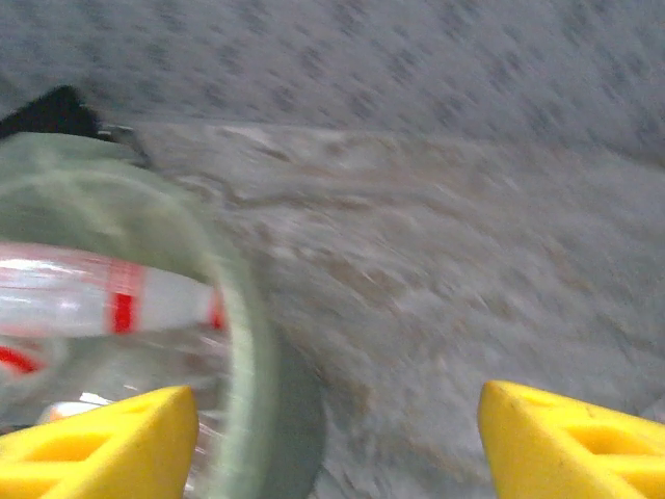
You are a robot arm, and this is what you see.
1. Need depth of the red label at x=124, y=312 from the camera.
9 in.
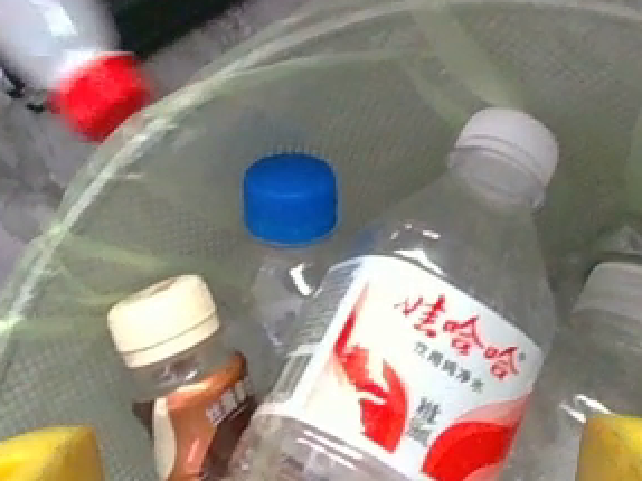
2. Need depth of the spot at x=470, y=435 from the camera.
9 in.
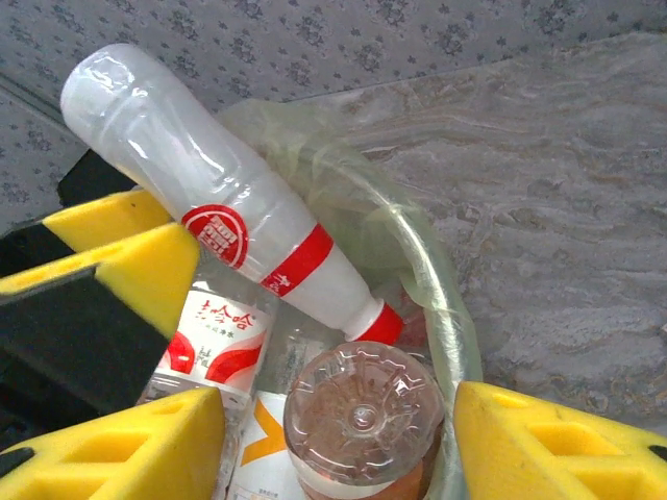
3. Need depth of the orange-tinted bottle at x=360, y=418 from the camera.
5 in.
